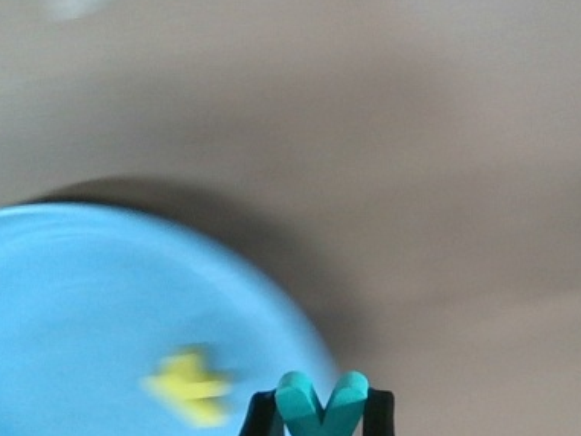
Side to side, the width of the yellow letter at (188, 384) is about 3.6 centimeters.
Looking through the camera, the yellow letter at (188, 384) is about 24.1 centimeters away.
